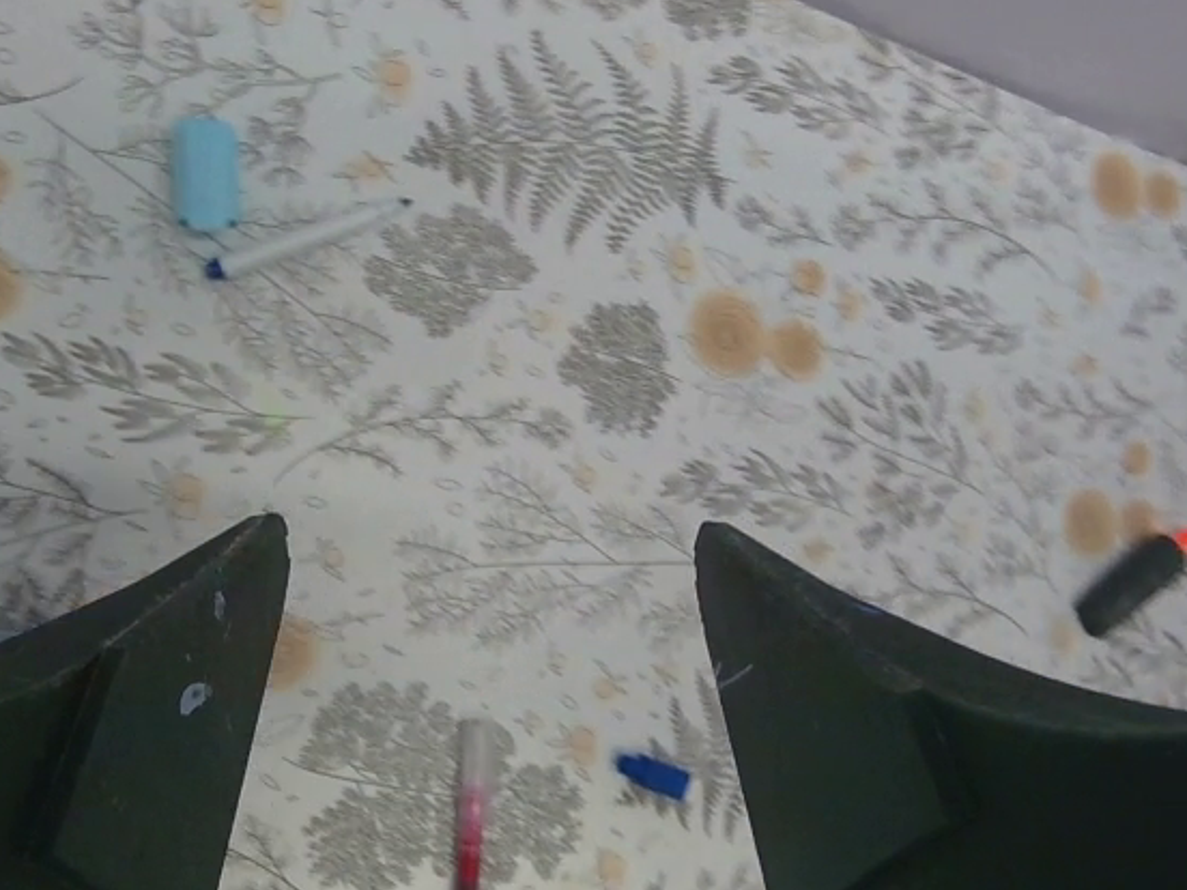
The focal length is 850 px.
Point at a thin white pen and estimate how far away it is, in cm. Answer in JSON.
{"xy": [373, 216], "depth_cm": 34.8}
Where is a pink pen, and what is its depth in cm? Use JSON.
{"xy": [474, 731], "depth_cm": 35.8}
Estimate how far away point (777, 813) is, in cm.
10.7
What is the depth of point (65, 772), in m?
0.07
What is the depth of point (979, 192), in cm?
46.3
